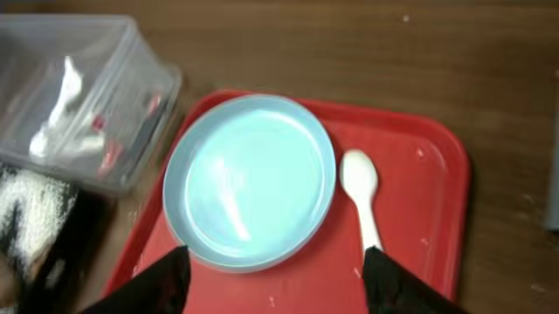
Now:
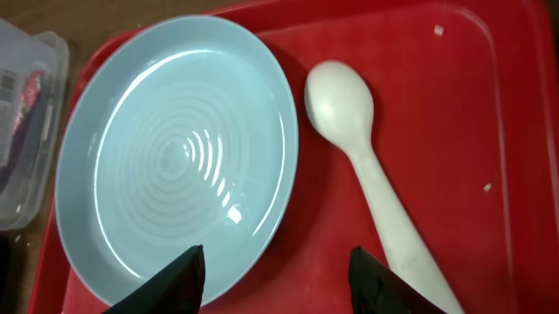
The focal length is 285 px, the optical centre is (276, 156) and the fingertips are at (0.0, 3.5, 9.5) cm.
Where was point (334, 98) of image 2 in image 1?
[357, 172]
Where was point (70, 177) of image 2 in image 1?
[174, 169]
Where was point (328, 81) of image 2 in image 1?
[355, 161]
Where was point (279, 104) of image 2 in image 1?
[325, 169]
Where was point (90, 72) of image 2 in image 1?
[205, 106]
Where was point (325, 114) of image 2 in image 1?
[349, 179]
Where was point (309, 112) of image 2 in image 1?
[341, 176]
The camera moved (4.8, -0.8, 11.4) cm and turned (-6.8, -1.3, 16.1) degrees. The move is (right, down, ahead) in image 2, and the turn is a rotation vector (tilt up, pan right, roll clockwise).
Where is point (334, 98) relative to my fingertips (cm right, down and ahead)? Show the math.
Same point in image 1: (357, 172)
Lens distortion: small
Without the rotation = (357, 172) rotated by (6.8, 1.3, -16.1) degrees = (361, 114)
Shift in x = 361 − 334 = 27 px
Pixels from centre = 361 − 276 = 85 px
Depth = (focal length × move right − pixels from centre × move ahead) ÷ shift = (285 × 4.8 − 85 × 11.4) ÷ 27 = (1368 − 969) ÷ 27 = 399 ÷ 27 = 14.8 cm
Right of the camera = (x − centre x) × depth ÷ focal length = (334 − 276) × 14.8 ÷ 285 = 3.0 cm
Down from the camera = (y − centre y) × depth ÷ focal length = (98 − 156) × 14.8 ÷ 285 = -3.0 cm
From the fingertips = (right, down, depth) − fingertips = (3.0, -3.0, 14.8) − (0.0, 3.5, 9.5) = (3.0, -6.5, 5.3) cm
Between the fingers? no
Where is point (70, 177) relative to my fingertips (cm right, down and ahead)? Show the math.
Same point in image 1: (174, 169)
Lens distortion: small
Without the rotation = (174, 169) rotated by (6.8, 1.3, -16.1) degrees = (184, 162)
Shift in x = 184 − 70 = 114 px
Pixels from centre = 184 − 276 = -92 px
Depth = (focal length × move right − pixels from centre × move ahead) ÷ shift = (285 × 4.8 − (-92) × 11.4) ÷ 114 = (1368 − (-1048.8)) ÷ 114 = 2416.8 ÷ 114 = 21.2 cm
Right of the camera ≈ -15.6 cm
Down from the camera ≈ 1.6 cm
From the fingertips = (right, down, depth) − fingertips = (-15.6, 1.6, 21.2) − (0.0, 3.5, 9.5) = (-15.6, -1.9, 11.7) cm
Between the fingers? no
